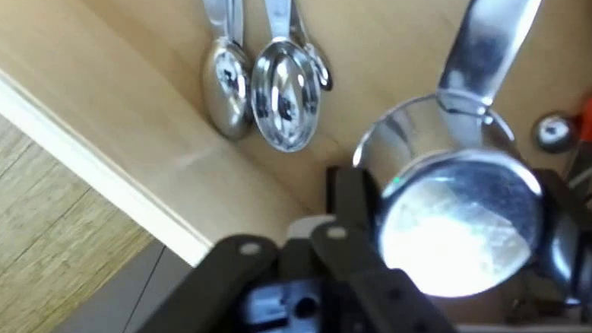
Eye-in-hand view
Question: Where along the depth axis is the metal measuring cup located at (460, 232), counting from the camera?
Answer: Estimated at 15.0 cm.

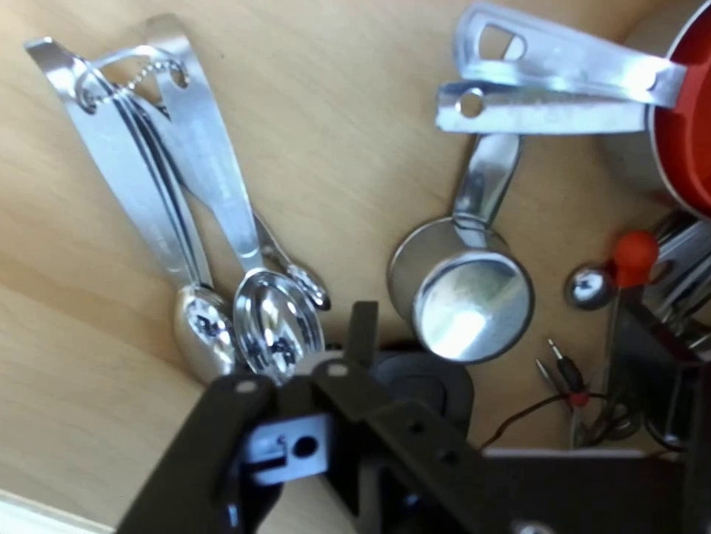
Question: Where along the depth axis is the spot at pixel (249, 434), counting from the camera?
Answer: Estimated at 10.2 cm.

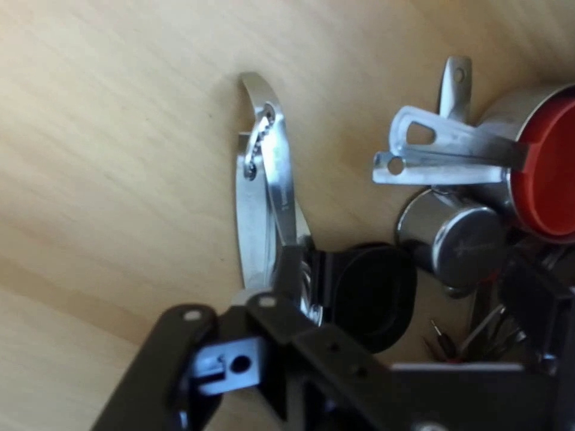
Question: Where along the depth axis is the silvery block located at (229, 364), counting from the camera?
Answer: Estimated at 11.6 cm.

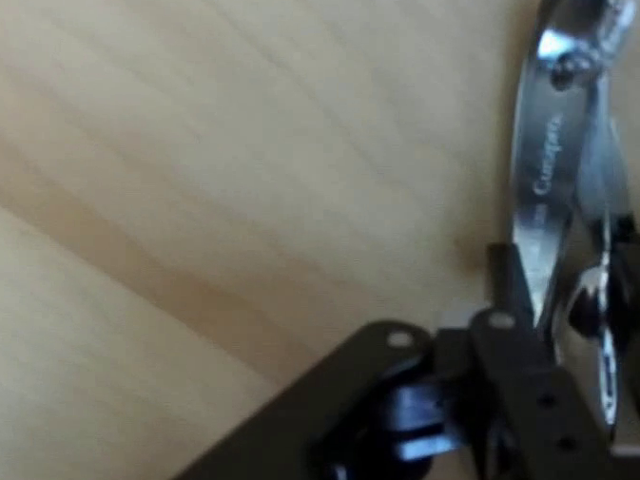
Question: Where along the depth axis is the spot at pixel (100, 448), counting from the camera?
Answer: Estimated at 18.7 cm.

